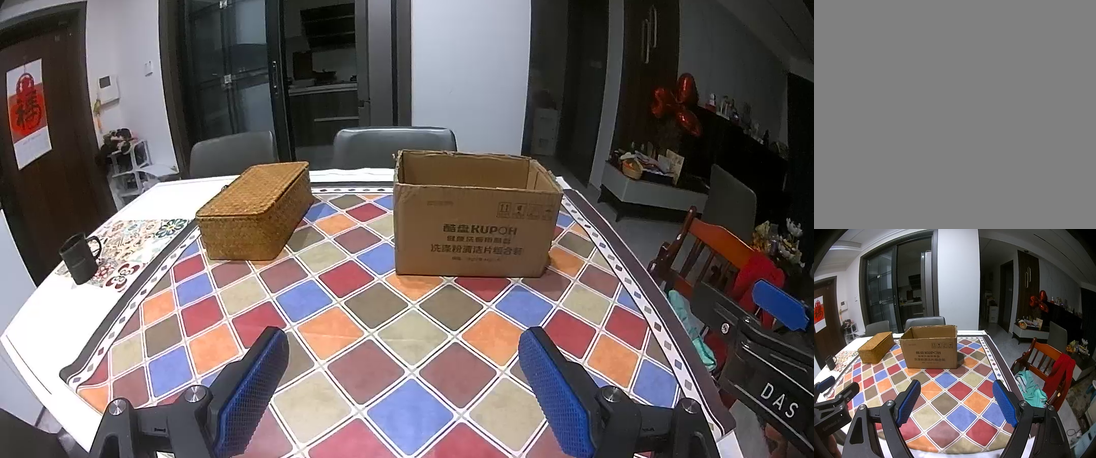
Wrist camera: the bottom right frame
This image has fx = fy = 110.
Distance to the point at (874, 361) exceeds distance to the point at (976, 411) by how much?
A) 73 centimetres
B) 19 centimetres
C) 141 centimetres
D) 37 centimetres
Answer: B
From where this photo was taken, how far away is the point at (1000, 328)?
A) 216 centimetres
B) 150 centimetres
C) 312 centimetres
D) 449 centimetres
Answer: C
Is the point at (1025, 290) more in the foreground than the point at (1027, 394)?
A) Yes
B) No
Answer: B
